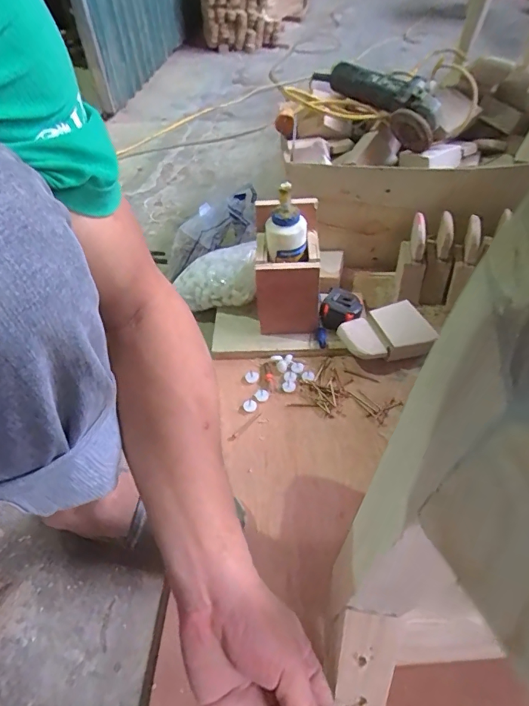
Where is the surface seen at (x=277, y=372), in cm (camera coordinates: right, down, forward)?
(2.0, 3.1, 70.8)

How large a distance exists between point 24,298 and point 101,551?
0.450 m

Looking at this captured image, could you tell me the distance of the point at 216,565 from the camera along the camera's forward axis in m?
0.311

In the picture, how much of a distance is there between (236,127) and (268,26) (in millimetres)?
1186

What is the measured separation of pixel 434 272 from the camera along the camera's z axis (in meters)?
0.795

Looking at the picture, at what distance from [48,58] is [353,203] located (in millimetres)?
672

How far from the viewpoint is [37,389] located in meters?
0.228

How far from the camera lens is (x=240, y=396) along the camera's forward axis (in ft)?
2.228

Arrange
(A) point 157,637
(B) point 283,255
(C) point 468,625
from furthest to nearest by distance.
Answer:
(B) point 283,255, (A) point 157,637, (C) point 468,625

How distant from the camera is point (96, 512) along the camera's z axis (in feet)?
1.533

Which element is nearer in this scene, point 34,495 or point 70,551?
point 34,495

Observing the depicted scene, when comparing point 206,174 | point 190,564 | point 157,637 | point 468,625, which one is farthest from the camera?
point 206,174

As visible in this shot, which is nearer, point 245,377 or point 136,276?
point 136,276

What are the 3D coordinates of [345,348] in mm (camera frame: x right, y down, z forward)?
(131, -7, 717)

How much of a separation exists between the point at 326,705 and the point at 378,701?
0.042 m

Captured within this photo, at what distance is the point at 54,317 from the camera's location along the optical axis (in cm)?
21.0

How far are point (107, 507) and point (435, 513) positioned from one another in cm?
42.3

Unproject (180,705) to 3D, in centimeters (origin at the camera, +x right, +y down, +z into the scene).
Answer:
(-8.1, 33.9, 42.9)

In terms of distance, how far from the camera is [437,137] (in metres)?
0.904

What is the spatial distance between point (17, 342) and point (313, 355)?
0.569m

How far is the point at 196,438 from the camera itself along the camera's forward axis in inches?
13.43

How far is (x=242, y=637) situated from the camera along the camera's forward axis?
290 millimetres

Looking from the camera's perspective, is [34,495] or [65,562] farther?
[65,562]
